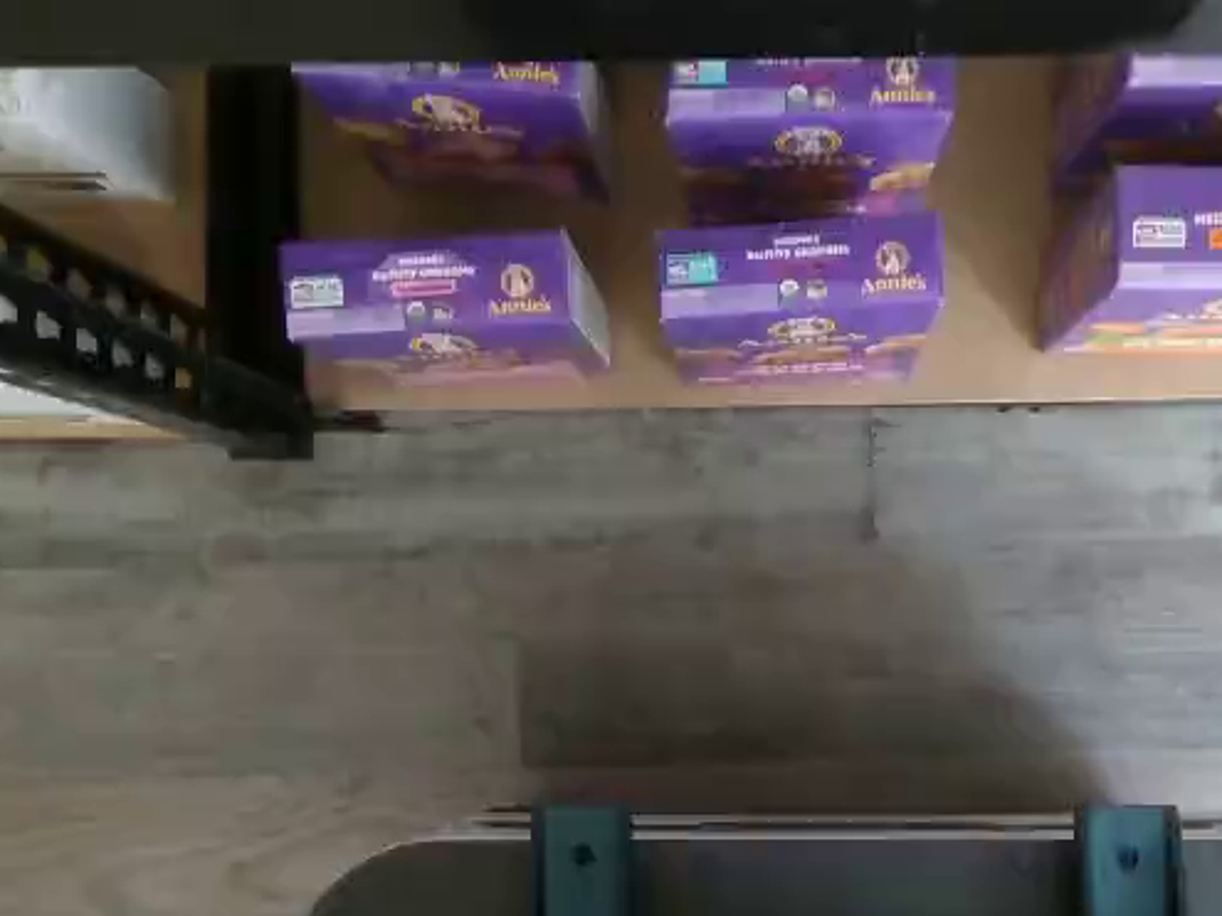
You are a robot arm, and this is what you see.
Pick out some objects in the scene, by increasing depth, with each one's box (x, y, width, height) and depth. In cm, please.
- purple macaroni box: [659, 212, 284, 171], 72.0 cm
- purple macaroni box: [281, 232, 329, 148], 72.4 cm
- purple macaroni box: [667, 57, 288, 165], 75.3 cm
- purple macaroni box: [294, 62, 311, 136], 79.1 cm

